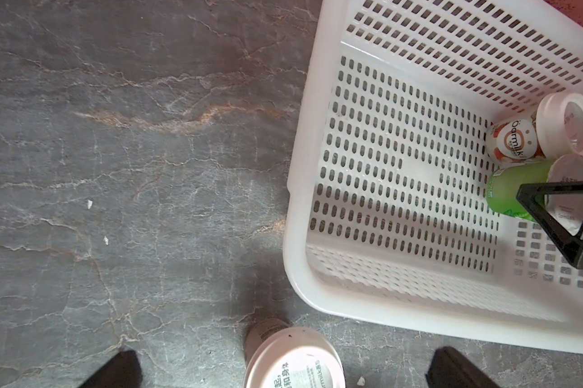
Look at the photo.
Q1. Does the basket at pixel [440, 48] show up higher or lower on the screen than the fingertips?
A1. Higher.

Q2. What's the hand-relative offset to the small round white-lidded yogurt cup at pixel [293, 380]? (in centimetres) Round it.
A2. Right by 1cm, down by 12cm, forward by 7cm.

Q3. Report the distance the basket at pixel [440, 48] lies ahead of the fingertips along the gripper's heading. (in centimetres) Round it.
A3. 27cm.

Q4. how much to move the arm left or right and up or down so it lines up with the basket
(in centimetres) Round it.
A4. Right by 15cm, up by 7cm.

